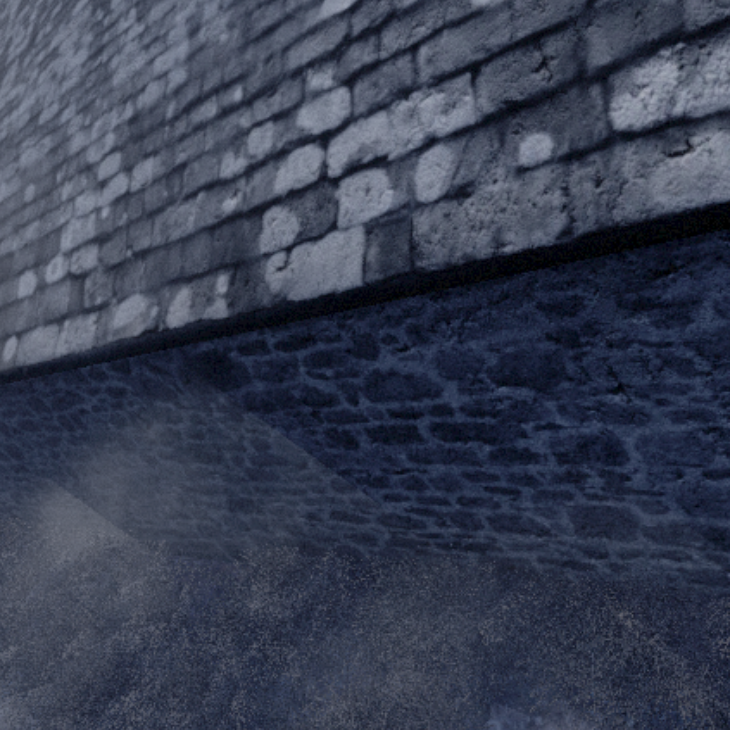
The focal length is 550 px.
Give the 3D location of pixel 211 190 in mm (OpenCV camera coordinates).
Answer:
(-1015, -1151, 3547)

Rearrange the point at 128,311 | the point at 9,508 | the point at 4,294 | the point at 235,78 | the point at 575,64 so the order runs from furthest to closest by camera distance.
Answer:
the point at 9,508
the point at 4,294
the point at 128,311
the point at 235,78
the point at 575,64

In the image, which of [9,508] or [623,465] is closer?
[623,465]

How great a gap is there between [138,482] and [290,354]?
3104 millimetres

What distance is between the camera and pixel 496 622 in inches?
152

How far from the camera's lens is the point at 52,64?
544 centimetres

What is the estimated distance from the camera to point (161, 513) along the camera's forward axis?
5.90 metres

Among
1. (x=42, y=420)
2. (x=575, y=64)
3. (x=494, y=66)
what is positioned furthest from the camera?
(x=42, y=420)

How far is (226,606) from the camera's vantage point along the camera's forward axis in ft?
16.3

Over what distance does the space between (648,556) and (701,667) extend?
1.88ft

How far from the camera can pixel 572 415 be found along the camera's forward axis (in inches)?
116

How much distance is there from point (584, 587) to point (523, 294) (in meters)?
2.24

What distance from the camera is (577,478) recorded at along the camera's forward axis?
3213 millimetres

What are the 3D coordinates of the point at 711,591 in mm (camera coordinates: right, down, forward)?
(2001, 1301, 3350)

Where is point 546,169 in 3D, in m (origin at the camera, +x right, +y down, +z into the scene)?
(0.73, -0.80, 2.25)

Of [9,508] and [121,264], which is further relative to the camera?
[9,508]

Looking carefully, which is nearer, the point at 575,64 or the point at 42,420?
the point at 575,64

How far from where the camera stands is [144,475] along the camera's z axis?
5500 mm

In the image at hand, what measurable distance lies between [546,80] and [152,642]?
207 inches

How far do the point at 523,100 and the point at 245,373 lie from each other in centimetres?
242

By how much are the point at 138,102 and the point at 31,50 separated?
2963mm

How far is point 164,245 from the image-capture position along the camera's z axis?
3755mm

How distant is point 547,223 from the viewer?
2.19 metres
